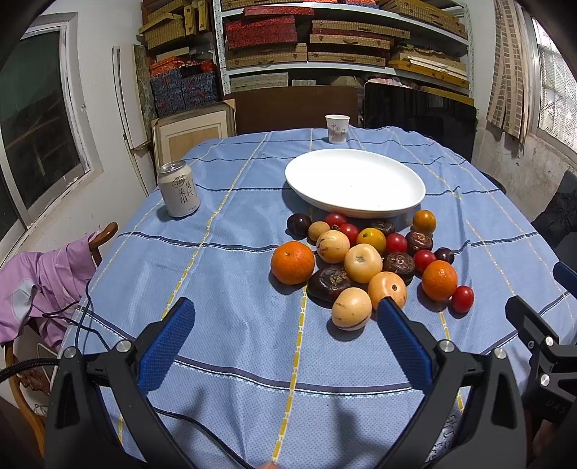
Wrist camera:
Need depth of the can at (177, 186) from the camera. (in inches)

roughly 12.9 inches

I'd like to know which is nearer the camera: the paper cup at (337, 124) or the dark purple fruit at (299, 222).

the dark purple fruit

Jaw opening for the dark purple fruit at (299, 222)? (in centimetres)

roughly 3.1 centimetres

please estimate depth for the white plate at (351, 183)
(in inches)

roughly 15.8 inches

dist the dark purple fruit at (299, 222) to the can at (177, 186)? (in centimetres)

roughly 20.9 centimetres

